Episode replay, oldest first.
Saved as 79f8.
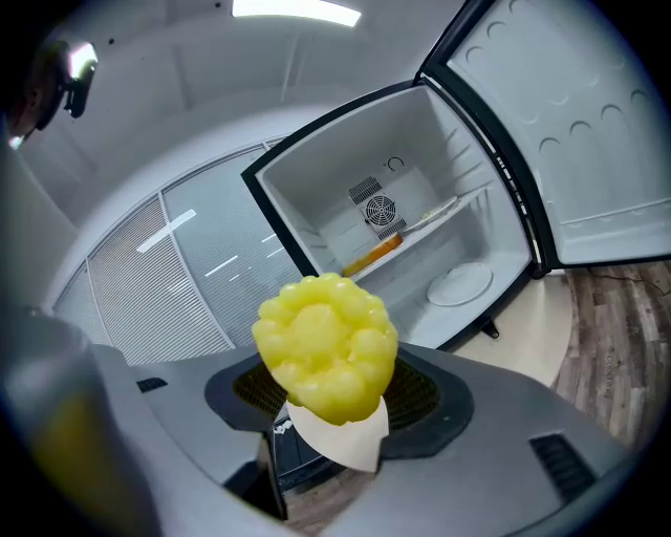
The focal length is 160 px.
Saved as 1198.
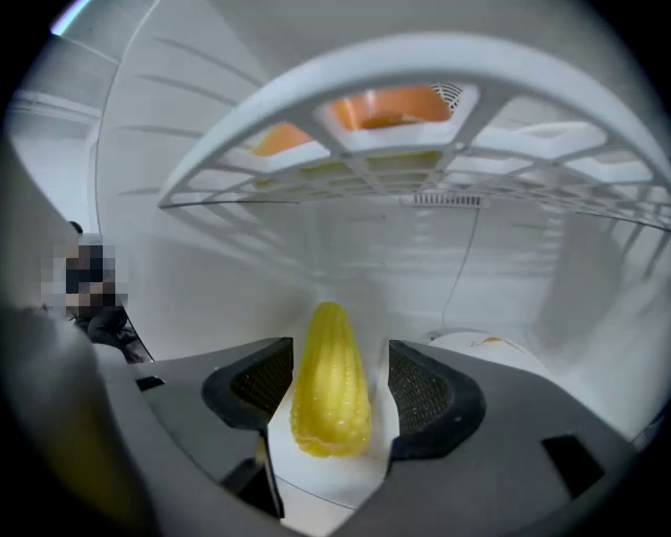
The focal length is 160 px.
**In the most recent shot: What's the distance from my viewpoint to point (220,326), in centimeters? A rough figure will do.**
11

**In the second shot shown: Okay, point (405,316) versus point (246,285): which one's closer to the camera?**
point (246,285)

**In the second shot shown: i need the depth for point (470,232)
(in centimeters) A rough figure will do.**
14

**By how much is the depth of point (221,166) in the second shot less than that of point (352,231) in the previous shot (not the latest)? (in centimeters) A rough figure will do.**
38

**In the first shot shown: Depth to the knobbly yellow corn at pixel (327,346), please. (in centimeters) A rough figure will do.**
5

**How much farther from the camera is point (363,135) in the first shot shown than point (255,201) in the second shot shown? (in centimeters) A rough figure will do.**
14

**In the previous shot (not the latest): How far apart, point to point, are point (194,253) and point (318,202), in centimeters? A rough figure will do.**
117

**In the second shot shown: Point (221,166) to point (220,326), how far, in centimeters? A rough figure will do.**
12

